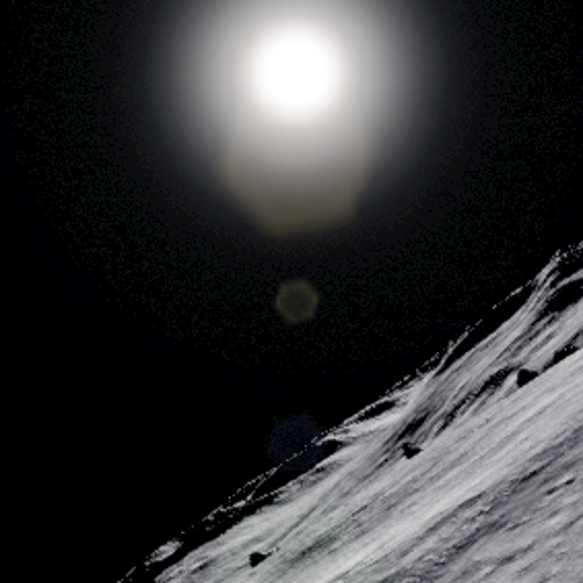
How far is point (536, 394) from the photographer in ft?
104

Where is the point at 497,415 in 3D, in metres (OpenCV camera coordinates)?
(11.19, 6.97, 35.02)

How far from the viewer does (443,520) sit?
19975 mm

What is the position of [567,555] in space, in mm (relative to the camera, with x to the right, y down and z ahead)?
(4394, 4254, 10003)

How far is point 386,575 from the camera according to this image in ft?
60.8

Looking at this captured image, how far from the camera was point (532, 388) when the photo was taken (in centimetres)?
3517

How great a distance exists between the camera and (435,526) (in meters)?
20.0

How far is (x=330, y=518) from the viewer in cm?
4778

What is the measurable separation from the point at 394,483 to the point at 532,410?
1482 centimetres

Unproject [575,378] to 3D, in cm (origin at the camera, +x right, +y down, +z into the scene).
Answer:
(1209, 390, 2758)

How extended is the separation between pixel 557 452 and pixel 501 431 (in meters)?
12.0

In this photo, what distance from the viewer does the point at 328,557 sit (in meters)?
32.0

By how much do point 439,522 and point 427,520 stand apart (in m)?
2.01

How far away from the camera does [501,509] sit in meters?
15.8

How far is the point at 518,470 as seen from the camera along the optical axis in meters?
18.8
